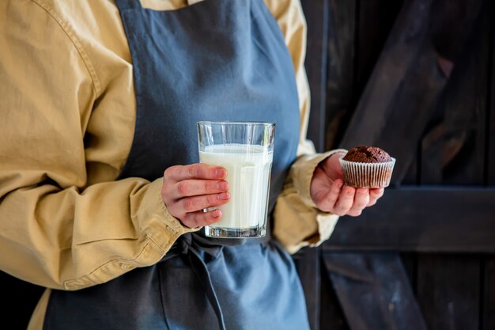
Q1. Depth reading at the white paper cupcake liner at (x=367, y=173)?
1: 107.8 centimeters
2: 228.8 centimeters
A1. 1

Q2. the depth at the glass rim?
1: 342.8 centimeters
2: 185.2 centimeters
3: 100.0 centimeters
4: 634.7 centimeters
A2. 3

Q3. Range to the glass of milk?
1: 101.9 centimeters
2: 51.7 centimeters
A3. 1

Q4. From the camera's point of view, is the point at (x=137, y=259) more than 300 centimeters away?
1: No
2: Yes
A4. 1

